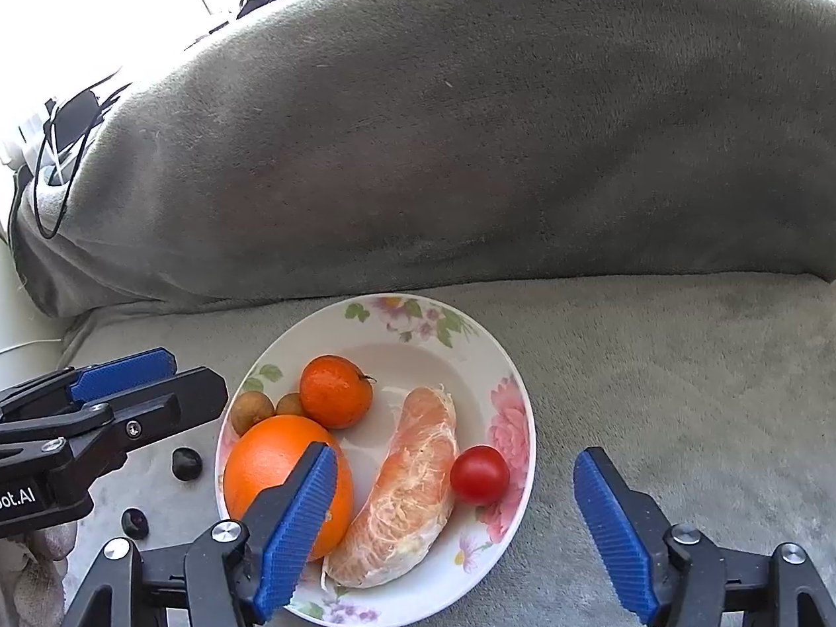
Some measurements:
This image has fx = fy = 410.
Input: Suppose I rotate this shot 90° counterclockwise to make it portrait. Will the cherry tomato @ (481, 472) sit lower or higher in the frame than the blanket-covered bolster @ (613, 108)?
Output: Lower
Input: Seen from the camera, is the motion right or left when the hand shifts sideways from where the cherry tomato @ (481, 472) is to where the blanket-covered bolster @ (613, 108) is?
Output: Right
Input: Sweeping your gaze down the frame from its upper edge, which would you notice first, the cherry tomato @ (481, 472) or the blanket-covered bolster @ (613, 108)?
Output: The blanket-covered bolster
